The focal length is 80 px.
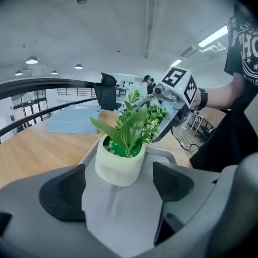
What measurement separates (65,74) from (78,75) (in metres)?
1.248

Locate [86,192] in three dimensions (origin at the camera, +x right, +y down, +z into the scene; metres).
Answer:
(-0.087, 0.140, 0.122)

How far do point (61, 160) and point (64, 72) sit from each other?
812.2 centimetres

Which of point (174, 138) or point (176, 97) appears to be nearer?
point (176, 97)

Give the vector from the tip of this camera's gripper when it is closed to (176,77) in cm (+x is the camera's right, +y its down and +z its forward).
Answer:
(12.4, -16.9, 3.6)

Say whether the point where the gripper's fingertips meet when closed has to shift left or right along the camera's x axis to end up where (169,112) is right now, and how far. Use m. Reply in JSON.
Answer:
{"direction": "right", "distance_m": 0.103}

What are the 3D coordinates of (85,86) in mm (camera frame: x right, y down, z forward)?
(-497, -509, 734)

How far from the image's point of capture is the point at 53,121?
0.231 meters

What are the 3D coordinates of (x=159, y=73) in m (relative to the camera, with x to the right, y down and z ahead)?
(2.275, -3.971, 4.658)

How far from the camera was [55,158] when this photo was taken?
0.159 metres

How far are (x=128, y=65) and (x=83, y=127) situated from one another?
20.356 ft

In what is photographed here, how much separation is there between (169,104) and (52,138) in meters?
0.419

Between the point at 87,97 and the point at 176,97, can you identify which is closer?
the point at 176,97

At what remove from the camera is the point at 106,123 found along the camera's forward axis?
1.434 ft

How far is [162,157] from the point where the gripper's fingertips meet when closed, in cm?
21.0

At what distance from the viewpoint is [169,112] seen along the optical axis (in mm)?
168

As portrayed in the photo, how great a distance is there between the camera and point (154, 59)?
3.973 metres

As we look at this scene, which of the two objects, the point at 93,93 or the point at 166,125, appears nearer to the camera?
the point at 166,125

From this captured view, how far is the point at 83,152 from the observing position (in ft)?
0.710

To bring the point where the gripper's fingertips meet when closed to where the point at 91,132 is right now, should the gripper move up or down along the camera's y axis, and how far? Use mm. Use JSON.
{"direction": "up", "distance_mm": 33}

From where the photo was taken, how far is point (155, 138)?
0.170 m

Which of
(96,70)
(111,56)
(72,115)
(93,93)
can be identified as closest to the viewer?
(72,115)

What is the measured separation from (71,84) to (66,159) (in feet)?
2.332

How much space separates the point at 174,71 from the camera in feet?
0.506

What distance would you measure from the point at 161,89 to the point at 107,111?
1.815 feet

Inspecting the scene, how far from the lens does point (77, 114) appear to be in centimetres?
32.9

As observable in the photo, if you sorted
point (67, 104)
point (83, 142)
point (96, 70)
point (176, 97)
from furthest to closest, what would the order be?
1. point (96, 70)
2. point (67, 104)
3. point (83, 142)
4. point (176, 97)
